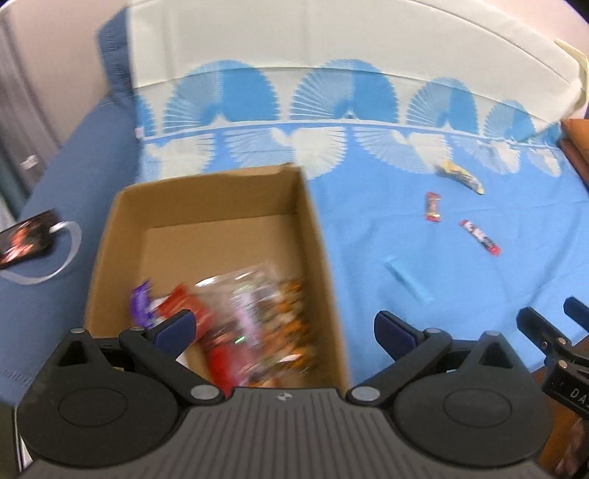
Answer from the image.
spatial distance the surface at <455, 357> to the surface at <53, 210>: 46 centimetres
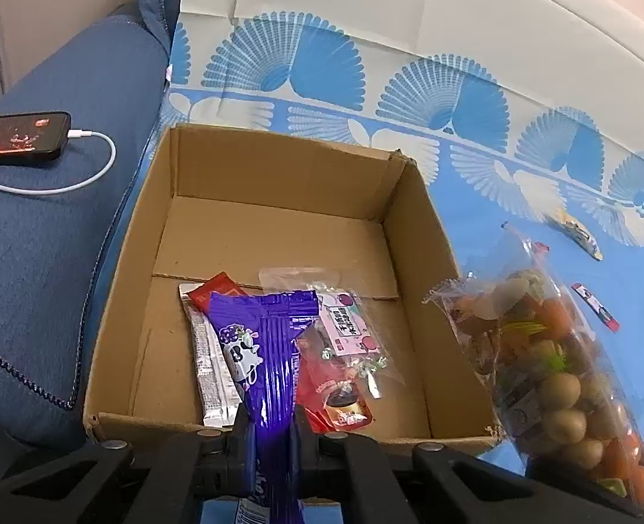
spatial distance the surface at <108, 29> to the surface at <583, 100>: 90 centimetres
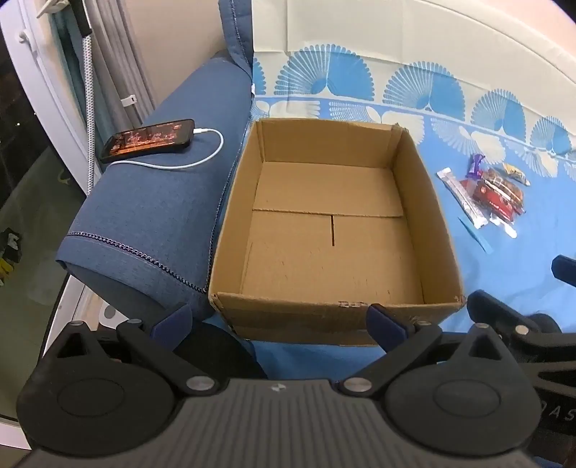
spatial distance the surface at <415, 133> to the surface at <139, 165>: 65 centimetres
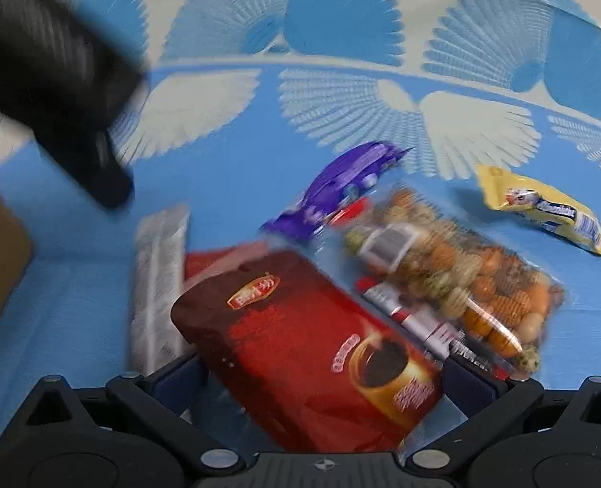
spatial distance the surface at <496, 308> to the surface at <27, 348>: 27 centimetres
